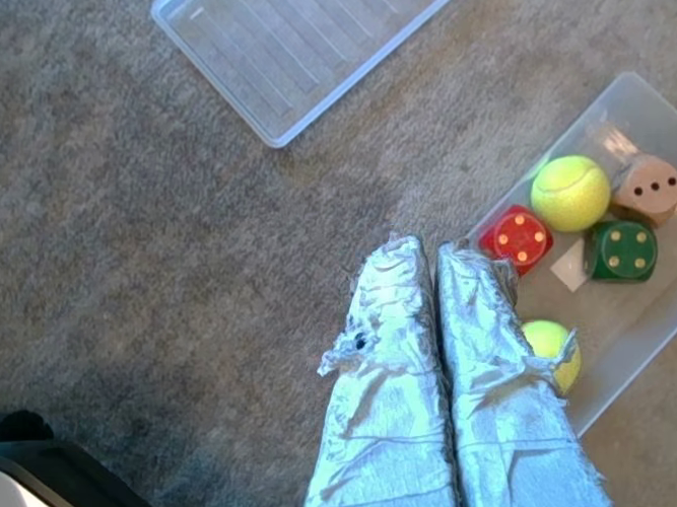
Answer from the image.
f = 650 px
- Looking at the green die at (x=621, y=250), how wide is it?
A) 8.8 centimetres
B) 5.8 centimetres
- B) 5.8 centimetres
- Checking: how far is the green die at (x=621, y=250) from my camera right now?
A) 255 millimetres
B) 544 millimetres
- B) 544 millimetres
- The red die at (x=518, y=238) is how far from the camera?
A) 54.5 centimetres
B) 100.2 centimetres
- A) 54.5 centimetres
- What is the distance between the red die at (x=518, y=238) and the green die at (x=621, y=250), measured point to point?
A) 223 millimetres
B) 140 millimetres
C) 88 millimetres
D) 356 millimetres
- C) 88 millimetres
